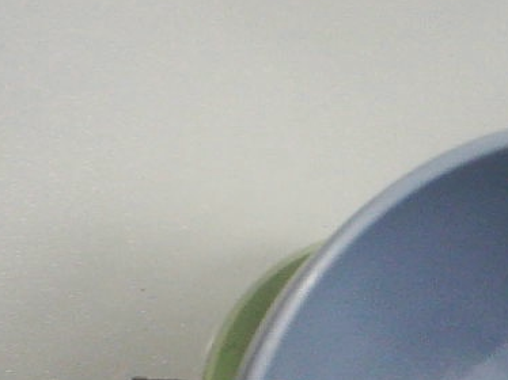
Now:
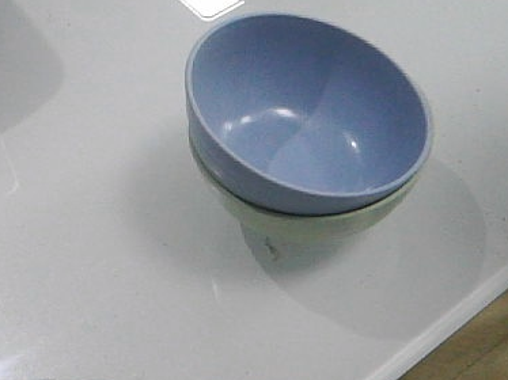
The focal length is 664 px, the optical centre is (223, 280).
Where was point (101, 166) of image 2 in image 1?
[48, 338]
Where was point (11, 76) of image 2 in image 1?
out of view
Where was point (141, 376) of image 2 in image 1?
out of view
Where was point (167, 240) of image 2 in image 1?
out of view
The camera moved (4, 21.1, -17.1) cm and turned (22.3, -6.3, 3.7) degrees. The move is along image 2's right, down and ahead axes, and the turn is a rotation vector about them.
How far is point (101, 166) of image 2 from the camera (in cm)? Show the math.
Match in image 1: (48, 338)
Lens distortion: small
With the camera's turn undone = (48, 338) rotated by (-22.3, 6.3, -3.7) degrees = (122, 628)
Disparity in y = 628 - 166 = 462 px
Pixels from centre = 628 - 280 = 348 px
Depth = (focal length × move down - pixels from centre × move ahead) / disparity = (664 × 21.1 - 348 × (-17.1)) / 462 = (14010.4 - (-5950.8)) / 462 = 19961.2 / 462 = 43.2 cm
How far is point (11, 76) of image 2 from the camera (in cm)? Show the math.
Match in image 1: out of view, so can't triangulate
Depth by eye ≈ 48.0 cm
